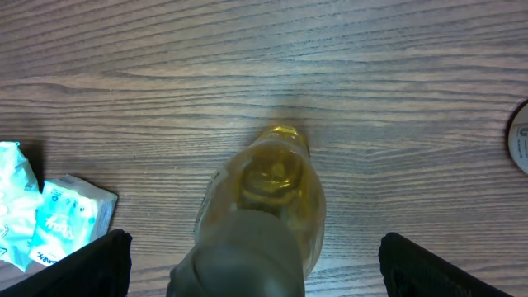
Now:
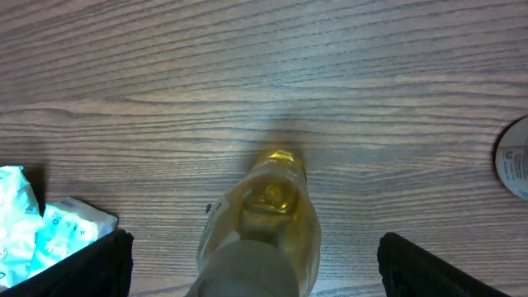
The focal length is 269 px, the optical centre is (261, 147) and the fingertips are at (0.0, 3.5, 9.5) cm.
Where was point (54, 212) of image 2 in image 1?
[53, 189]
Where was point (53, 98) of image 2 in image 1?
[48, 72]
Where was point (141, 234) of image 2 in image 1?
[141, 212]
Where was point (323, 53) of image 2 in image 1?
[330, 24]
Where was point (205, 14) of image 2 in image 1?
out of view
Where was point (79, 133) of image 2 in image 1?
[76, 109]
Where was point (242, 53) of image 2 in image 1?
[245, 24]
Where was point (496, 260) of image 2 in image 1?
[502, 240]
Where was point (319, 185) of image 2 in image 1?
[323, 163]
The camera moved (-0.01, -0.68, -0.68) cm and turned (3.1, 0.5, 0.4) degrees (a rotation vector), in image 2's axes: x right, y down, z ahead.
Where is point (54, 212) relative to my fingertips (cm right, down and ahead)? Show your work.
In image 1: (53, 189)
Lens distortion: small
Corrected for the turn = (53, 189) rotated by (-3.1, -0.5, -0.4) degrees = (47, 206)
Parallax in x = 47 - 54 = -7 px, too small to triangulate
Depth by eye ≈ 21.6 cm
Right of the camera ≈ -16.9 cm
Down from the camera ≈ 5.3 cm
Offset = (right, down, depth) - fingertips = (-16.9, 5.3, 21.6) - (0.0, 3.5, 9.5) = (-16.9, 1.8, 12.1) cm
Between the fingers? no
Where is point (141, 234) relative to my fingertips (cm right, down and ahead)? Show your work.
In image 1: (141, 212)
Lens distortion: small
Corrected for the turn = (141, 212) rotated by (-3.1, -0.5, -0.4) degrees = (137, 229)
Parallax in y = 229 - 234 = -5 px, too small to triangulate
Depth by eye ≈ 23.8 cm
Right of the camera = (x - centre x) · depth / focal length = (141 - 261) · 23.8 / 269 = -10.6 cm
Down from the camera = (y - centre y) · depth / focal length = (234 - 147) · 23.8 / 269 = 7.7 cm
Offset = (right, down, depth) - fingertips = (-10.6, 7.7, 23.8) - (0.0, 3.5, 9.5) = (-10.6, 4.2, 14.3) cm
Between the fingers? no
